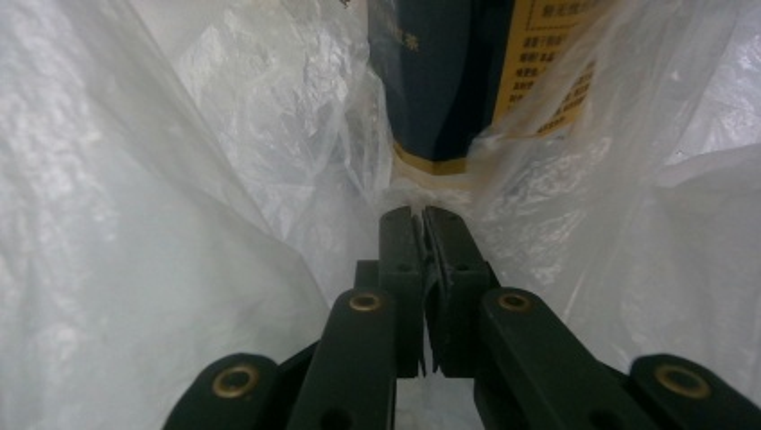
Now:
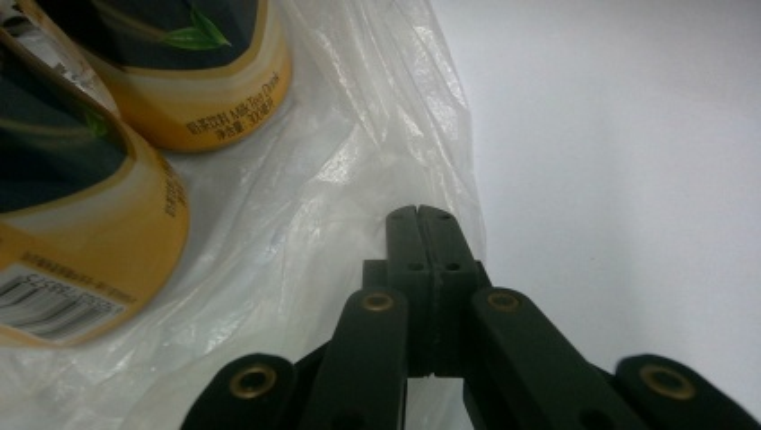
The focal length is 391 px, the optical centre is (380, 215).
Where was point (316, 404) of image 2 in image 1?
on the gripper
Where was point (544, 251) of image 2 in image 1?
out of view
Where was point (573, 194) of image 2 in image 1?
out of view
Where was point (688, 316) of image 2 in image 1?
out of view
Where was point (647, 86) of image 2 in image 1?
out of view
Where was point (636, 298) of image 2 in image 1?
out of view
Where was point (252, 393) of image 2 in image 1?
on the gripper
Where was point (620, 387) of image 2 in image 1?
on the gripper
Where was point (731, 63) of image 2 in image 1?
out of view
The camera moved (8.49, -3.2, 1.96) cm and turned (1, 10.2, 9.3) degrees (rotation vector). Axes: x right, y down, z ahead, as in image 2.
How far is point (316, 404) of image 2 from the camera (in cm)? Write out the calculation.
Same point in image 1: it moves with the camera, so can't triangulate
Depth by eye ~ 5.0 cm
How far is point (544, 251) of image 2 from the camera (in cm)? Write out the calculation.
Same point in image 1: out of view, so can't triangulate
Depth by eye ~ 12.2 cm
